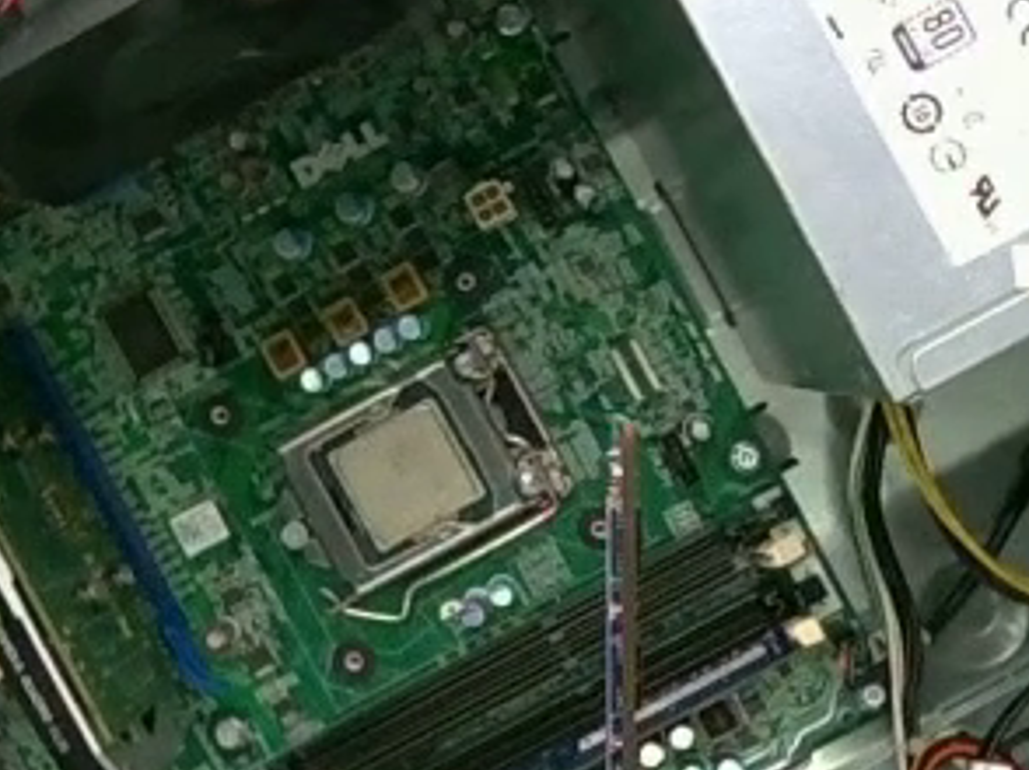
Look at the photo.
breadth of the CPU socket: 6.6 cm
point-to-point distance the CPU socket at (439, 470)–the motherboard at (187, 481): 6.9 cm
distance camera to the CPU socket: 36.6 cm
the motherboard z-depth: 37.2 cm
